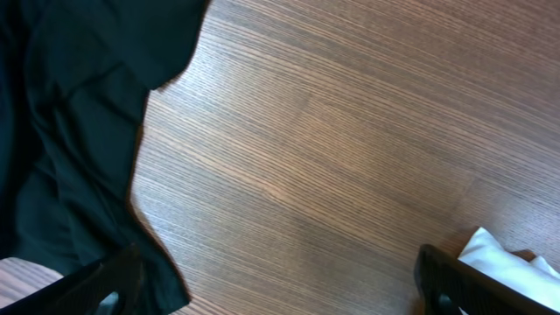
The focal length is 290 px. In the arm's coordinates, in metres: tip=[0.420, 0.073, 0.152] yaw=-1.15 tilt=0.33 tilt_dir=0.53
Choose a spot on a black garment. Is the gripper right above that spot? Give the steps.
Black garment: at (92, 52)
Where the gripper would land: (285, 171)
Gap right in the picture ≈ -0.165 m
Gap up in the picture ≈ 0.102 m
Picture right, in the arm's axes = (cos(yaw), sin(yaw)) = (cos(-1.15), sin(-1.15)) = (0.408, -0.913)
Picture up, in the arm's axes = (-sin(yaw), cos(yaw)) = (0.913, 0.408)
Move = gap right × picture right + gap up × picture up = -0.165 × (0.408, -0.913) + 0.102 × (0.913, 0.408) = (0.026, 0.192) m
Target = tip + move = (0.420, 0.073) + (0.026, 0.192) = (0.446, 0.265) m
Length of the move = √(0.026² + 0.192²) = 0.194 m
Lined up (within 0.02 m)? 0.194 ≥ 0.02, so no
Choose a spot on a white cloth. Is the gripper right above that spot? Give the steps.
White cloth: at (531, 276)
Where the gripper would land: (285, 171)
Gap right in the picture ≈ 0.231 m
Gap up in the picture ≈ -0.096 m
Picture right, in the arm's axes = (cos(yaw), sin(yaw)) = (cos(-1.15), sin(-1.15)) = (0.408, -0.913)
Picture up, in the arm's axes = (-sin(yaw), cos(yaw)) = (0.913, 0.408)
Move = gap right × picture right + gap up × picture up = 0.231 × (0.408, -0.913) + (-0.096) × (0.913, 0.408) = (0.007, -0.250) m
Target = tip + move = (0.420, 0.073) + (0.007, -0.250) = (0.427, -0.177) m
Length of the move = √(0.007² + (-0.250)²) = 0.250 m
Lined up (within 0.02 m)? 0.250 ≥ 0.02, so no
